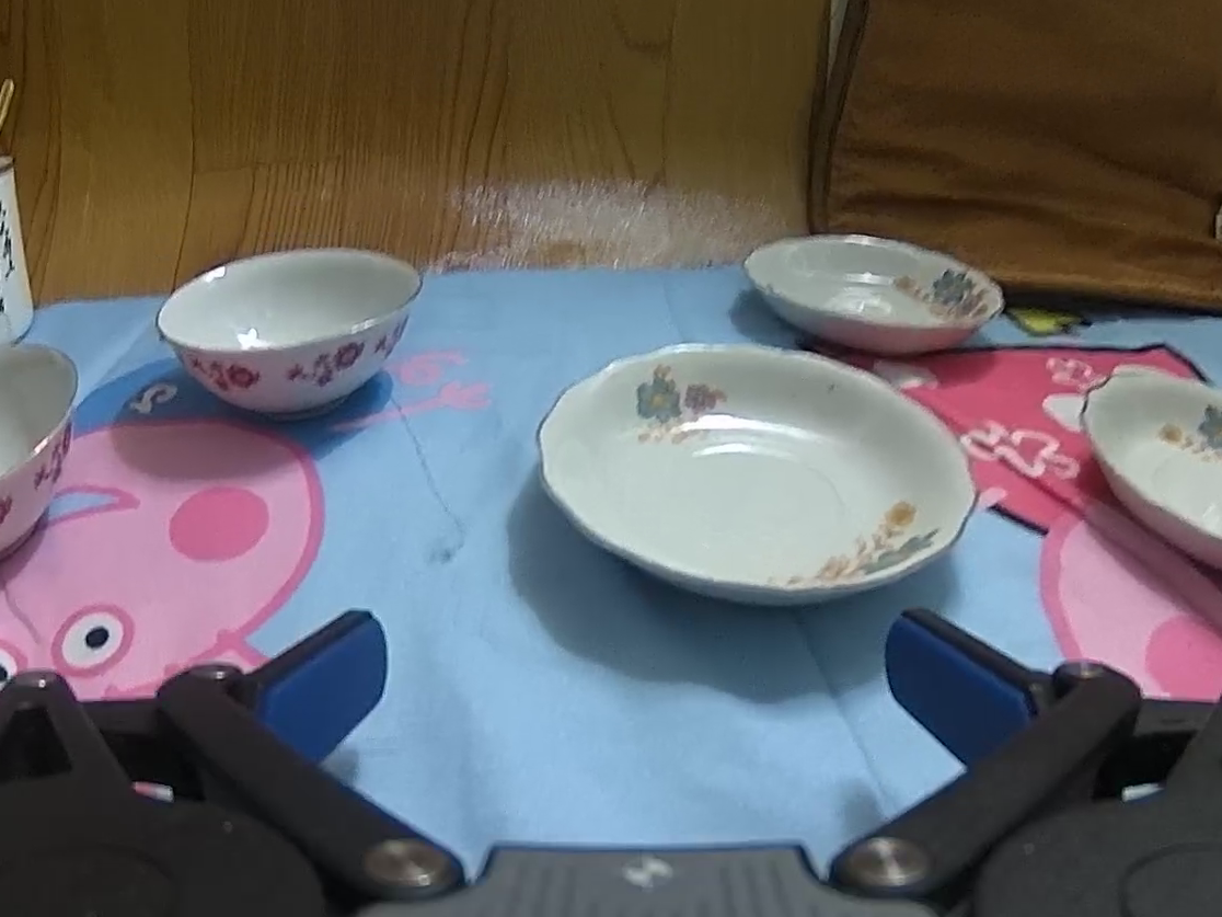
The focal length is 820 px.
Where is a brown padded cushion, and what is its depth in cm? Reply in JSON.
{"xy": [1042, 103], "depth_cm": 44.1}
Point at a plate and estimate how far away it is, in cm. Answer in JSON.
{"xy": [745, 473], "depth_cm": 24.3}
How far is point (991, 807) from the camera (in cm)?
6.6
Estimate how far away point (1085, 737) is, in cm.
7.6
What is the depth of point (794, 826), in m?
0.14
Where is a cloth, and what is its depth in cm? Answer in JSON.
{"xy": [562, 697], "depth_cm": 16.8}
